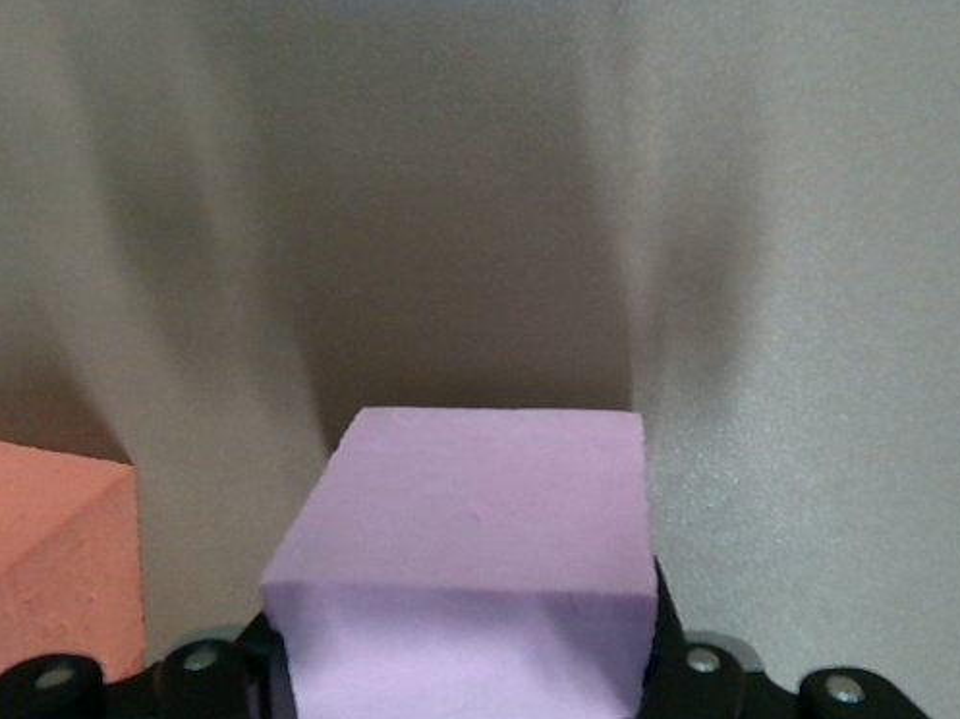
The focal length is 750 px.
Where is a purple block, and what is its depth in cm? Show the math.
Pixel: (460, 580)
Opposite edges: (263, 596), (655, 596)
Apparent span = 655 - 263 = 392 px
Physical span: about 6.2 cm
Distance = focal length * physical span / apparent span = 750 * 6.2 / 392 = 11.9 cm
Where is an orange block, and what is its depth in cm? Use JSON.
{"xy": [24, 567], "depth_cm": 16.0}
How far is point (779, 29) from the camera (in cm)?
14.7
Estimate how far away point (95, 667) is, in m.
0.108
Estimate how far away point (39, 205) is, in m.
0.174
